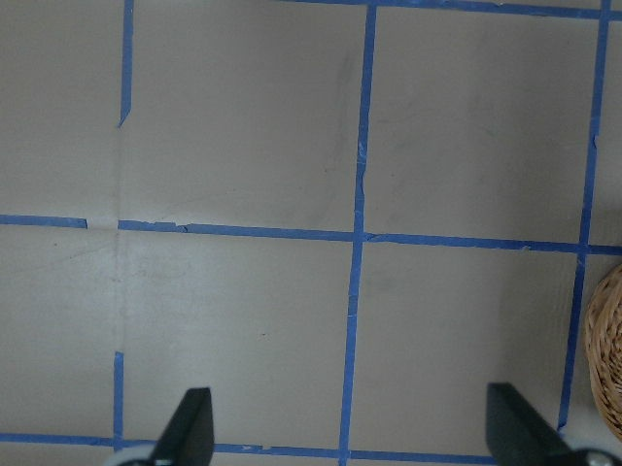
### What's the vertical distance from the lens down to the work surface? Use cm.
46.9 centimeters

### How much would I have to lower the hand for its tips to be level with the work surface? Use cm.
31.5 centimeters

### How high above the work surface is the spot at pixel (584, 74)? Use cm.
0.0 centimeters

